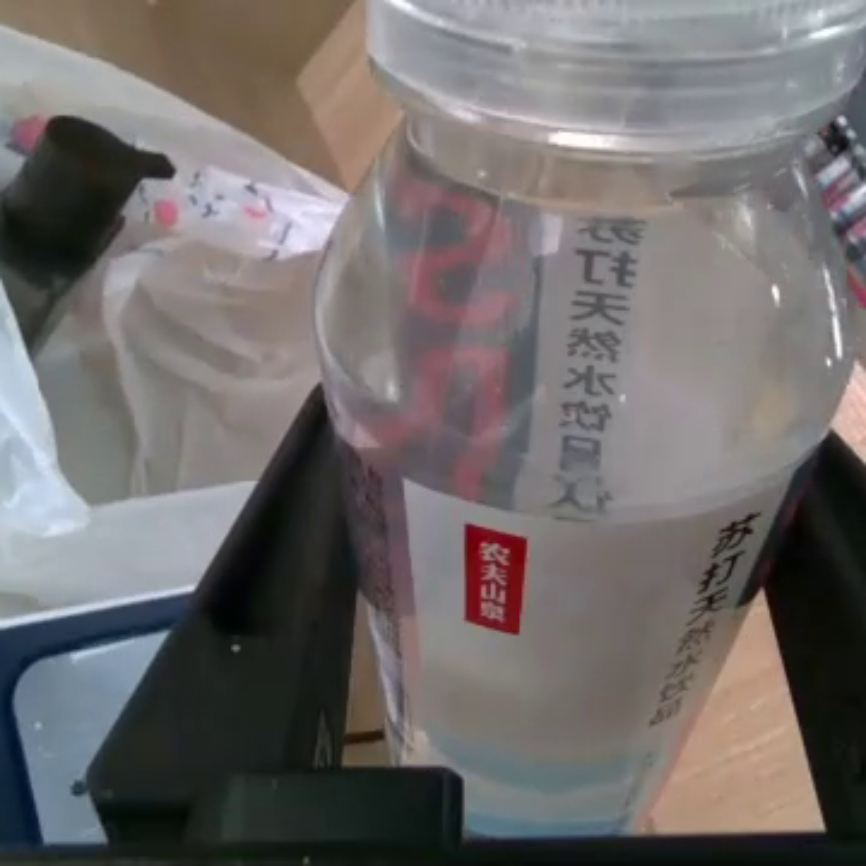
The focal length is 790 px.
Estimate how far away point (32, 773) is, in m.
0.202
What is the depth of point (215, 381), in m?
0.400
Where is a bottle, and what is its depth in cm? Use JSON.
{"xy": [580, 280], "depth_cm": 7.2}
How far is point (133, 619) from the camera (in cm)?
24.1
